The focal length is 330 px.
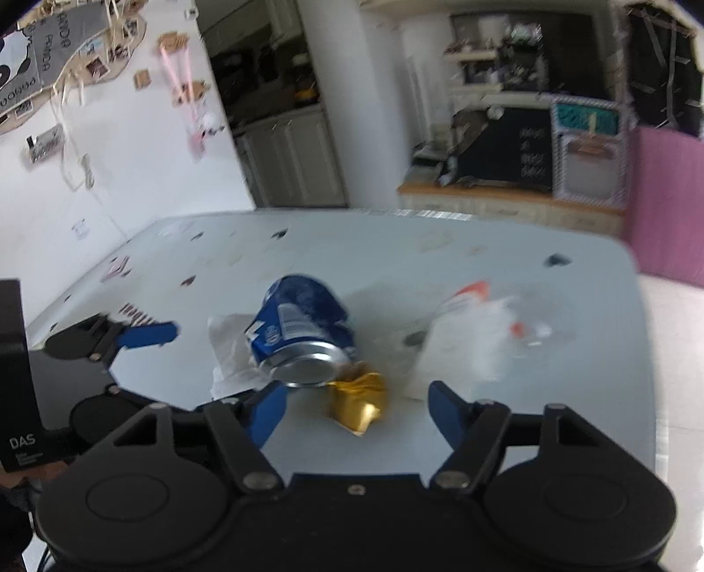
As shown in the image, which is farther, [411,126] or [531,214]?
[411,126]

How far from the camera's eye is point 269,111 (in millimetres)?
2563

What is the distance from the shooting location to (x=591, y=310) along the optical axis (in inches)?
9.63

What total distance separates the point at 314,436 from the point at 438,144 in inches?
92.63

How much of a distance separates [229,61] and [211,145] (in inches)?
85.49

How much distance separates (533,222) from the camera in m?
1.70

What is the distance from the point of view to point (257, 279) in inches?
16.38

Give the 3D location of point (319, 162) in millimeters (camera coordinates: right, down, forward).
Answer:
(-303, -1056, 2232)

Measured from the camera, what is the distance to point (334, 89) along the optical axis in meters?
1.76

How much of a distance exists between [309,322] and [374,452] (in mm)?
99

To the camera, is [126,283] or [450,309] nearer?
[450,309]

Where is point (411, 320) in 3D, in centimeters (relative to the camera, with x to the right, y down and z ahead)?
(4.5, 1.2, 28.9)

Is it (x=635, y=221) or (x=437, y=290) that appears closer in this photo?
(x=437, y=290)

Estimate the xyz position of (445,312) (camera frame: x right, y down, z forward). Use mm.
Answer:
(68, 4, 258)

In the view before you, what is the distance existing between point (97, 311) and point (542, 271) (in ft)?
2.33

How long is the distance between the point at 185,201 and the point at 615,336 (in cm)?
118.9

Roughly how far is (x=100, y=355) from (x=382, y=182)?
6.940ft

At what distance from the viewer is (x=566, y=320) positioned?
9.59 inches

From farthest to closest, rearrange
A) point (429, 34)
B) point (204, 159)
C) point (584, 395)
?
point (429, 34)
point (204, 159)
point (584, 395)

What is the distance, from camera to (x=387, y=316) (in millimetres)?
302

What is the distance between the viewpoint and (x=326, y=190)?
2.37 meters

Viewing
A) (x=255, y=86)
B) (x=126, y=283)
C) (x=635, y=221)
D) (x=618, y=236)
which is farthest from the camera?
(x=255, y=86)

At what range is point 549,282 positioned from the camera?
28.7 cm
